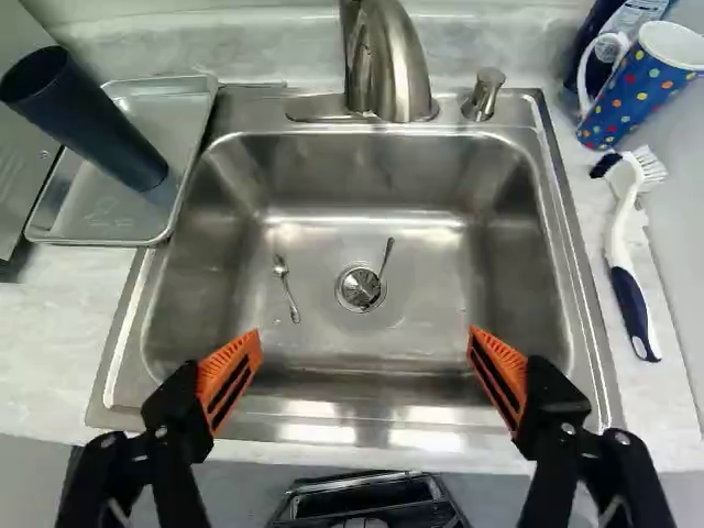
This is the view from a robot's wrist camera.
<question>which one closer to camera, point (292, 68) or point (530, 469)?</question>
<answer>point (530, 469)</answer>
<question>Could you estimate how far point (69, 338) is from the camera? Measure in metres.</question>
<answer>0.362 meters</answer>
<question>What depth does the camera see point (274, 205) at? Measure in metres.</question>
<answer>0.580 meters</answer>
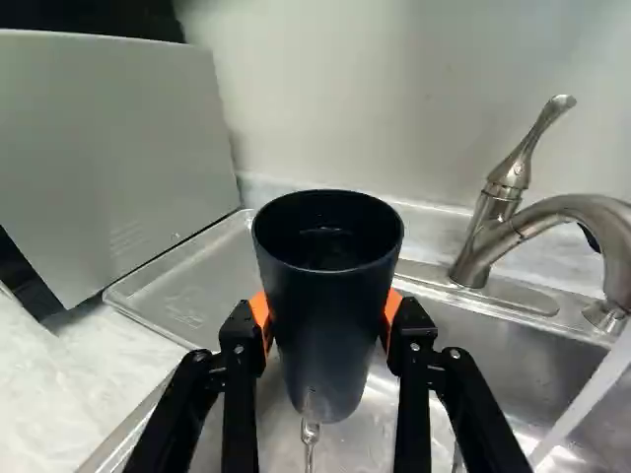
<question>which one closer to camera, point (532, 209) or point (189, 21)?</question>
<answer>point (532, 209)</answer>
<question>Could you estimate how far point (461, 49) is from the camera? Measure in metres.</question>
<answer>0.326 meters</answer>
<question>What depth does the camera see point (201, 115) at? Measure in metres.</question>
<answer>0.401 meters</answer>
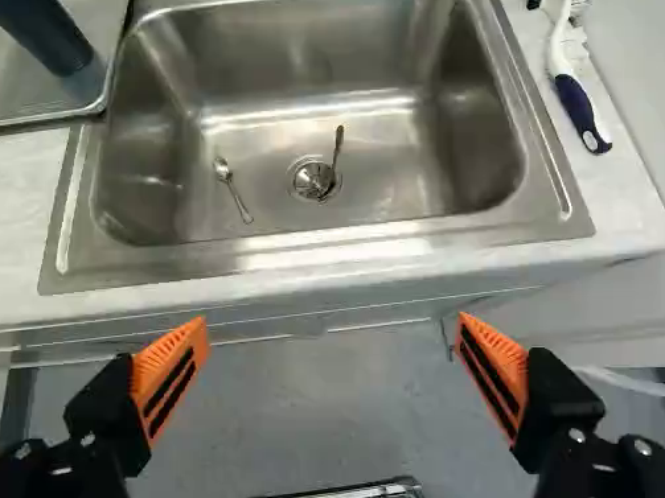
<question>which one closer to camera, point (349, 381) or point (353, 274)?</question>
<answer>point (353, 274)</answer>
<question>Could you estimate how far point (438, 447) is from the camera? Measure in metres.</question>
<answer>1.019 meters</answer>
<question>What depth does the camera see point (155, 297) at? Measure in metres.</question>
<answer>0.344 meters</answer>
